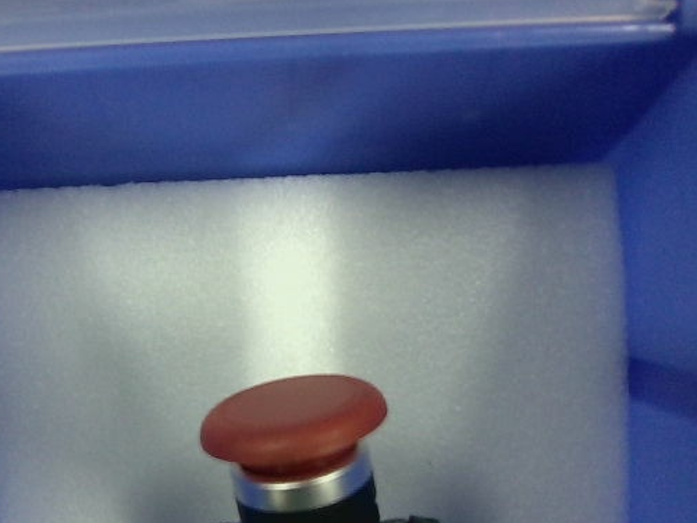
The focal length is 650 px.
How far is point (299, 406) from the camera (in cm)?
14.7
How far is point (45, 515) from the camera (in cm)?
18.6
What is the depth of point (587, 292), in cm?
17.9
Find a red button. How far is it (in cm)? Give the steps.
Location: (298, 426)
Endpoints: (202, 439), (385, 417)
Span in pixels = √((385 - 202)² + (439 - 417)²) = 184 px
True span ≈ 4.1 cm
Distance from the camera = focal length · true span / span in pixels = 650 · 4.1 / 184 = 14.5 cm
